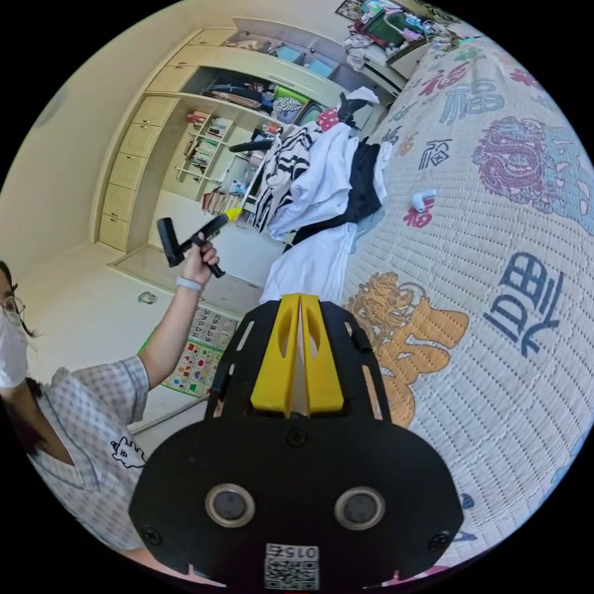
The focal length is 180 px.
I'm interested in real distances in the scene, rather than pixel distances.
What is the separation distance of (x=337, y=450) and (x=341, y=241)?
34.8 centimetres

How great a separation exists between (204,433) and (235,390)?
0.070ft

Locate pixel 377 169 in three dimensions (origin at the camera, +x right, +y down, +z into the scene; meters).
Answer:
(0.166, -0.263, 0.293)

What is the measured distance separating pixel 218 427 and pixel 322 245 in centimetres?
35.9

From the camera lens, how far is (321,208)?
29.3cm

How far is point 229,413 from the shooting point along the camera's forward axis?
2.10 inches

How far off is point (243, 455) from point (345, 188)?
34.1 cm

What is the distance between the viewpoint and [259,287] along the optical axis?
10.523 feet

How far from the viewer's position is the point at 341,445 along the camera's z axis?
0.135ft

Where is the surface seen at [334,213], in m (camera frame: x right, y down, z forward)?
(0.066, -0.147, 0.291)

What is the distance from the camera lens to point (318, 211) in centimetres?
29.8

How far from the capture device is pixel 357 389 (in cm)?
6.2

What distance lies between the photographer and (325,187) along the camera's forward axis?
0.916ft

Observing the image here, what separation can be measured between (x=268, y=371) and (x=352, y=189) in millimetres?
330

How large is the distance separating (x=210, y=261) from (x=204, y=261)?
0.60 inches

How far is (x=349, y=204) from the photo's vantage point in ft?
0.943

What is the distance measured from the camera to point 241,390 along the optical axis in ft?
0.203

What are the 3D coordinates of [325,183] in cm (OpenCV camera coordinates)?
(5.1, -20.0, 27.7)
